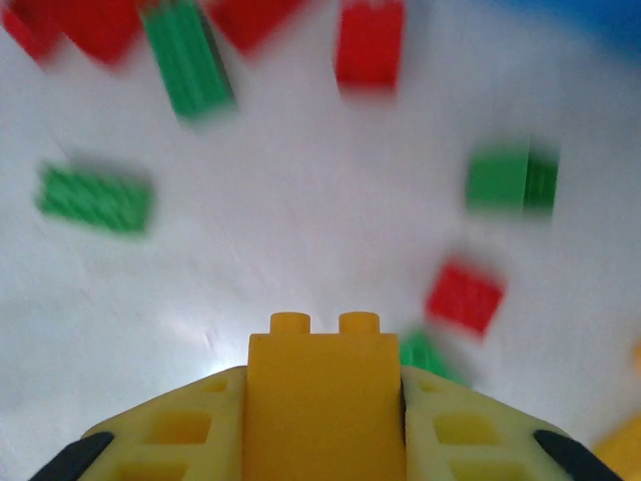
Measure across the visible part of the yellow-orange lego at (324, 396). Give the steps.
Actual size ~ 3.0 cm
Opposite edges: (245, 396), (401, 396)
Apparent size = 401 - 245 = 156 px
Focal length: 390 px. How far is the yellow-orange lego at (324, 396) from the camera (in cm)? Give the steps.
Distance from the camera = focal length * actual size / apparent size = 390 * 3.0 / 156 = 7.5 cm
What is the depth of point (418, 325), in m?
0.220
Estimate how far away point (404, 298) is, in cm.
22.1
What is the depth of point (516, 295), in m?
0.211
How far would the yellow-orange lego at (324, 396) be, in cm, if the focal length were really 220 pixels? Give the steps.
Distance from the camera = focal length * actual size / apparent size = 220 * 3.0 / 156 = 4.2 cm
